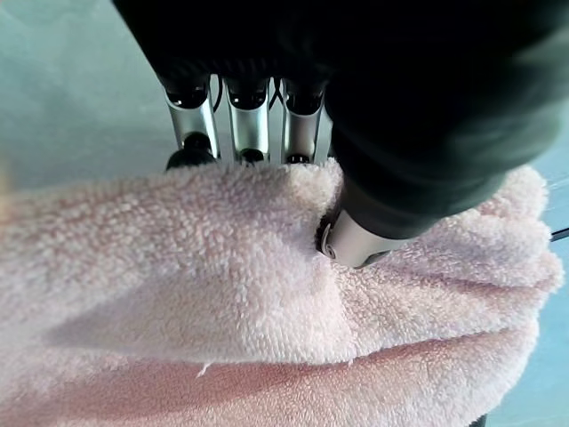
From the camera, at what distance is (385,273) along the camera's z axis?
108 millimetres

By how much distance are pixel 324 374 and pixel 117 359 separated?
0.087 m

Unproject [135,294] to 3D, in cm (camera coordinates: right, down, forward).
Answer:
(-6.3, 2.6, 11.3)

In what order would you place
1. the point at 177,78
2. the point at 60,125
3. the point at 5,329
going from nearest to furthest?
1. the point at 177,78
2. the point at 5,329
3. the point at 60,125

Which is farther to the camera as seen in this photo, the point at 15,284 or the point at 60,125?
the point at 60,125

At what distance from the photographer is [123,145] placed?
0.450ft

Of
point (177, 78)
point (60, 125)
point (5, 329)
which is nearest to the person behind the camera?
point (177, 78)

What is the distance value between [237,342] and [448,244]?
0.294ft

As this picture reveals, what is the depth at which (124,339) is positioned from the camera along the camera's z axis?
11.4cm

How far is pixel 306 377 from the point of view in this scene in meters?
0.114

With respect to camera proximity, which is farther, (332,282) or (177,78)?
(332,282)

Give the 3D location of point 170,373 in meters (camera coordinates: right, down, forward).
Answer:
(-0.052, 0.062, 0.119)

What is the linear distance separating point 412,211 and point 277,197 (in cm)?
5.4

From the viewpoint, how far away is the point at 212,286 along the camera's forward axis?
0.113m

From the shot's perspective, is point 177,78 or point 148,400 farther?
point 148,400

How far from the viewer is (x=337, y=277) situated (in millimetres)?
109

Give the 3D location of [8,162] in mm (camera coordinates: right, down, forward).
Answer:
(-132, -32, 129)

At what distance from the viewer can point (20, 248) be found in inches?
3.99

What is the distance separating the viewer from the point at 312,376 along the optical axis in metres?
0.114

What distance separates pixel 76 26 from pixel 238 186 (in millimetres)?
95

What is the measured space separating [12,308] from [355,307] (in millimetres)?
131

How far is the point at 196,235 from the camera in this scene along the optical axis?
0.109 metres
